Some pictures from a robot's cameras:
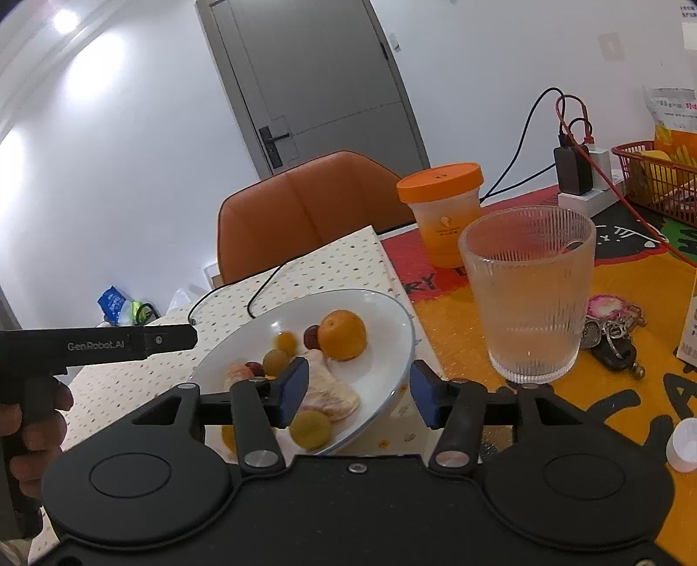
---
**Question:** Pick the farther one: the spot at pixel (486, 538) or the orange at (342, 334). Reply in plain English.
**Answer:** That's the orange at (342, 334).

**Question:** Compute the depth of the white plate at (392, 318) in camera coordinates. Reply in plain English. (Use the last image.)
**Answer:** I'd estimate 0.257 meters.

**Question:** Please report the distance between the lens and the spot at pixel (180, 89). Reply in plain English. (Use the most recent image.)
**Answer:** I'd say 1.335 meters.

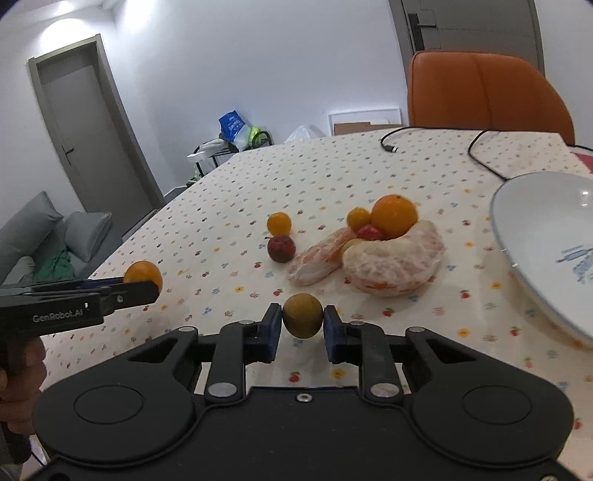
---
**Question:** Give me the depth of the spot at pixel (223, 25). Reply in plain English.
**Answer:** The depth is 1.415 meters.

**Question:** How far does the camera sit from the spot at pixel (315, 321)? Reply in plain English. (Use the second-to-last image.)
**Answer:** Somewhere near 0.317 meters.

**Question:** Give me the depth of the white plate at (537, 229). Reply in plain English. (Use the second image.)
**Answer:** 0.176 meters.

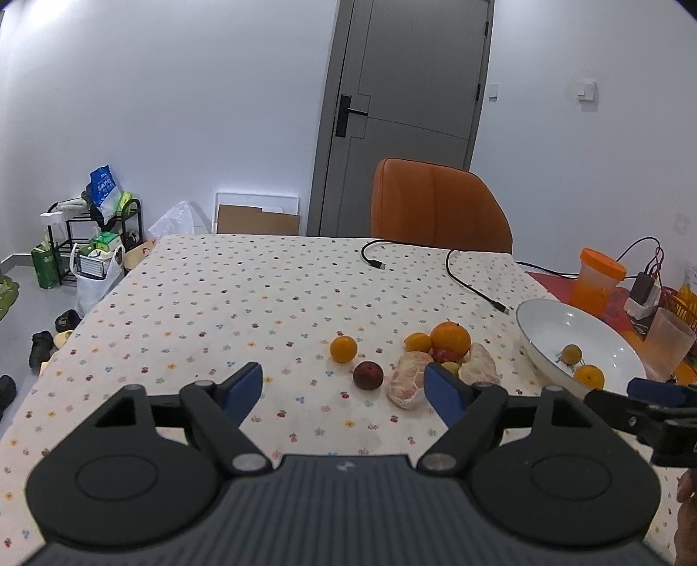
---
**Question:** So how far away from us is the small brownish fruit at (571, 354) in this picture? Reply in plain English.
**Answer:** The small brownish fruit at (571, 354) sits about 0.318 meters away.

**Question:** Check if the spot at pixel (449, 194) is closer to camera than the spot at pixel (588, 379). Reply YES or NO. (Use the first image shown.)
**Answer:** NO

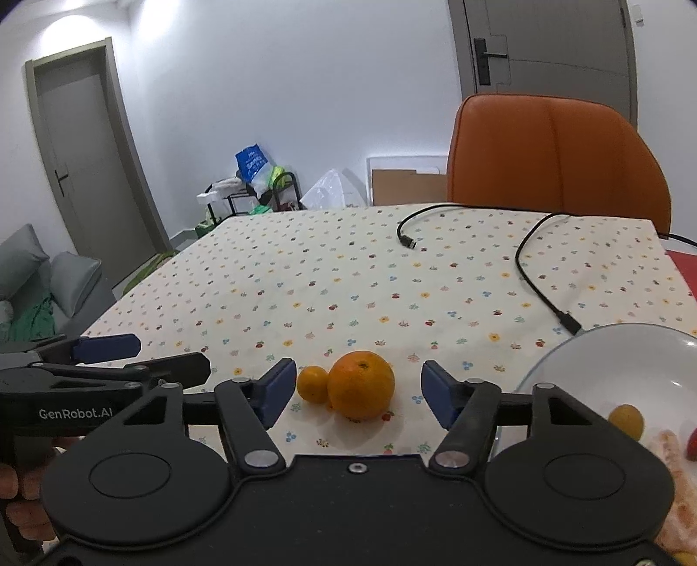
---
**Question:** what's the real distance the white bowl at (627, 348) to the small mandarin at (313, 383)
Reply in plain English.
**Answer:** I get 0.205 meters.

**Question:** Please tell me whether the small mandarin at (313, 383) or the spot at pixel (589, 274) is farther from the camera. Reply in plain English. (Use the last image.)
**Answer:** The spot at pixel (589, 274) is further.

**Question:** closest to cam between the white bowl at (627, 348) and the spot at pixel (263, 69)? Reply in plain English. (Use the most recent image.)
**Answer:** the white bowl at (627, 348)

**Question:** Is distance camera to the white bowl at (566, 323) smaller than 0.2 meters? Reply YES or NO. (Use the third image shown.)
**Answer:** NO

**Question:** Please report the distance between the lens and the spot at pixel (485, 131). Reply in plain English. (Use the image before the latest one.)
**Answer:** About 1.539 meters from the camera.

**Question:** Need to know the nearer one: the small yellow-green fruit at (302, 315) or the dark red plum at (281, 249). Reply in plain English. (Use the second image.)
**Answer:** The small yellow-green fruit, it seems.

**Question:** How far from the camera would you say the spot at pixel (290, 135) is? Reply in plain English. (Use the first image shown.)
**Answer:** Looks like 1.535 meters.

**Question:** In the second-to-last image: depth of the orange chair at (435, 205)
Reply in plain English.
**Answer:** 0.786 meters, roughly.

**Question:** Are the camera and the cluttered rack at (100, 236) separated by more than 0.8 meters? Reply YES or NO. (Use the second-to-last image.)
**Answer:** YES

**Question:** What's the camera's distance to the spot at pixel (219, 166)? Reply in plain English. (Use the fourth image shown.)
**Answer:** About 2.025 meters from the camera.

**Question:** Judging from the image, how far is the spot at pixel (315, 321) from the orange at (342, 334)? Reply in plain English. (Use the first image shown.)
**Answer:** ~0.064 meters

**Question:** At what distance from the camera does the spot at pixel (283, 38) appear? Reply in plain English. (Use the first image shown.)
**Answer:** 1.306 meters from the camera.

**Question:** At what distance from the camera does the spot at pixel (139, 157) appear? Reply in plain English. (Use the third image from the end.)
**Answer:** Close to 2.259 meters.

